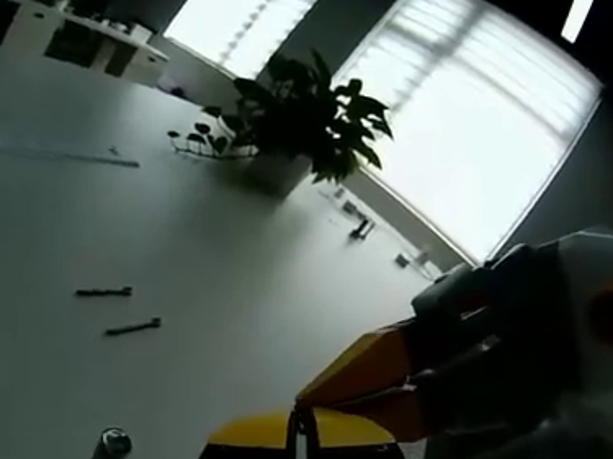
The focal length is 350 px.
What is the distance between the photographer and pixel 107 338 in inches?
8.43

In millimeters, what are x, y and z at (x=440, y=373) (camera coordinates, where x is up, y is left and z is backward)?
(-57, -55, -124)

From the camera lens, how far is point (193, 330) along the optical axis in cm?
28.6

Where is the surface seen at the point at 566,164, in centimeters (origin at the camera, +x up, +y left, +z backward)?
(50.8, -183.7, -191.3)

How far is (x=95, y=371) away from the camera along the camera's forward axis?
0.18 m

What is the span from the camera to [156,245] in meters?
0.35

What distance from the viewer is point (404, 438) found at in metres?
0.11

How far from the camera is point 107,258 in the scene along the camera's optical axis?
11.21 inches

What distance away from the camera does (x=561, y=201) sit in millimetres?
1933

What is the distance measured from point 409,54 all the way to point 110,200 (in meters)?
2.62

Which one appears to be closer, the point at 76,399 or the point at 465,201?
the point at 76,399

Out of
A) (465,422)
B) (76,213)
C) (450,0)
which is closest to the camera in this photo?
(465,422)

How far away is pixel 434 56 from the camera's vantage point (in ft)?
7.53

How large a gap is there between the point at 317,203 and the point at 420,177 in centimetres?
149.6

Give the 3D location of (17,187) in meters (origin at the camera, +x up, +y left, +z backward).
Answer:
(0.052, 0.296, -0.262)

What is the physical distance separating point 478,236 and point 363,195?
0.88 metres

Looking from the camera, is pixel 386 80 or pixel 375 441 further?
pixel 386 80

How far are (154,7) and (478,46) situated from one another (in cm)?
383.3

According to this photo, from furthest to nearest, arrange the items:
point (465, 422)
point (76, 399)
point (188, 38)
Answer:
1. point (188, 38)
2. point (76, 399)
3. point (465, 422)

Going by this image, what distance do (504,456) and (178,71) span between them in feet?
12.76

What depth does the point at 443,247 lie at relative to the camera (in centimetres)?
225.8

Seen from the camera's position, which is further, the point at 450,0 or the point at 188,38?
the point at 188,38

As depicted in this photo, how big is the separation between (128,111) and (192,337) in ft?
2.05
